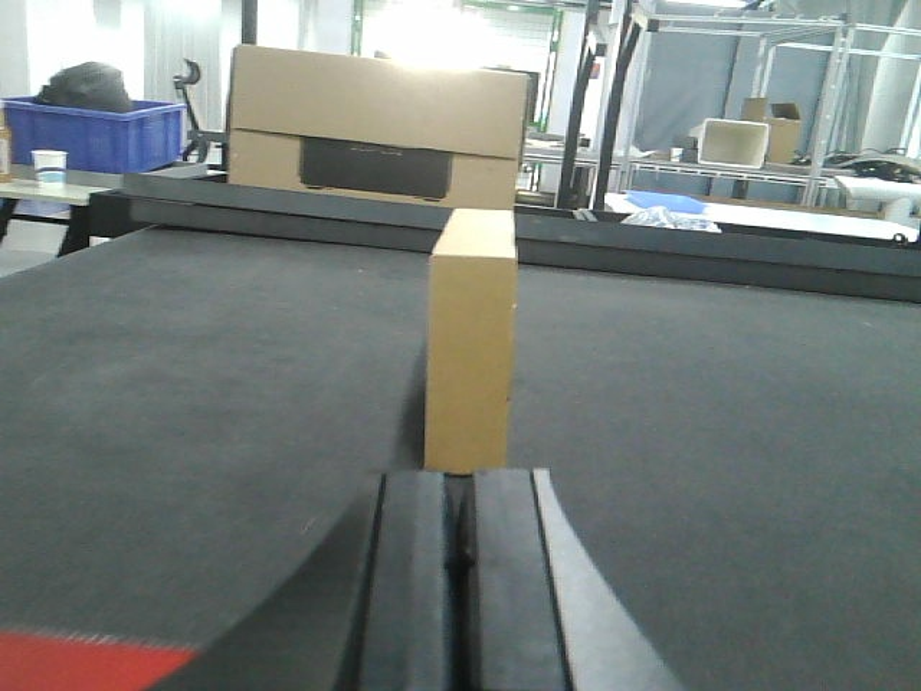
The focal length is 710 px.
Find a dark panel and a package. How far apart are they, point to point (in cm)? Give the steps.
Dark panel: at (376, 169), depth ≈ 111.7 cm
Package: at (471, 347), depth ≈ 41.7 cm
Difference across the image ≈ 28.1 cm
Depth difference = 111.7 - 41.7 = 70.0 cm
Total distance = √(difference across the image² + depth difference²) = √(28.1² + 70.0²) = 75.4 cm
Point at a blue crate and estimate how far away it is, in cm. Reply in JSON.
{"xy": [101, 130], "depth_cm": 176.5}
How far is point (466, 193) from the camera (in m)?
1.120
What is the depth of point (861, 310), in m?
1.042
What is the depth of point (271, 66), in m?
1.075
